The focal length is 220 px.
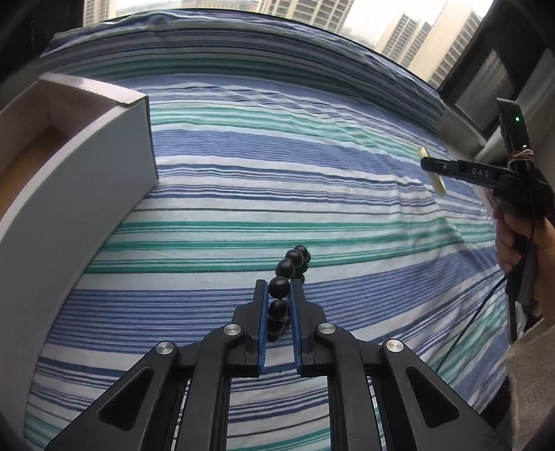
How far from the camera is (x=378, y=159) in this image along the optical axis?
0.326m

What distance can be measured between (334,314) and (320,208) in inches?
4.42

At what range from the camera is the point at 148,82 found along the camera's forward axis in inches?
11.67

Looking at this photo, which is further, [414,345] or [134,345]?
[414,345]

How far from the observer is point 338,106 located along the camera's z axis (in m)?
0.400

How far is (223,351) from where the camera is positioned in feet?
0.207

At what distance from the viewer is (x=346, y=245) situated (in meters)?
0.219

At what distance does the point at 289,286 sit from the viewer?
118 millimetres

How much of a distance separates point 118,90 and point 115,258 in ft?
0.445

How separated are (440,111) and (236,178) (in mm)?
735

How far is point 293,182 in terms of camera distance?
24.3 cm

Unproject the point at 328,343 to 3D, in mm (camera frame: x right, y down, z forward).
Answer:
(18, 42, 69)

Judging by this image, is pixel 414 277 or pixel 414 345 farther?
pixel 414 277

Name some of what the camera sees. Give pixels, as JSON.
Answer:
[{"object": "bangle", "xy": [434, 179]}, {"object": "open white box", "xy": [82, 165]}, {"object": "black bead bracelet", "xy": [291, 265]}]

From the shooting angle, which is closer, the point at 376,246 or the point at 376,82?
the point at 376,246

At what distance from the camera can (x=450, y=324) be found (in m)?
0.198

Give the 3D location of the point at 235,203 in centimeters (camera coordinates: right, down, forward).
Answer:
(-4.0, -2.1, 20.8)

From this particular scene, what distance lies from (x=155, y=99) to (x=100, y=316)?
317 mm
